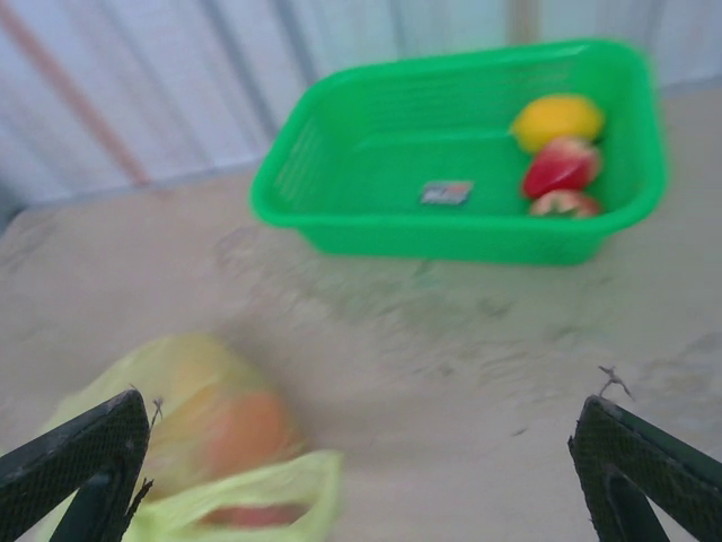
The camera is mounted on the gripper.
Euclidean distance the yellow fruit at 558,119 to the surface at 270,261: 0.355 m
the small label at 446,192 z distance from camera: 0.511 m
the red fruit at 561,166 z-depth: 0.430 m
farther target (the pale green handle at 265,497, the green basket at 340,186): The green basket
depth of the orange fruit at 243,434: 0.309 m
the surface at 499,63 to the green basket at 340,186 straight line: 0.233 m
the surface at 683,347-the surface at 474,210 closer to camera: The surface at 683,347
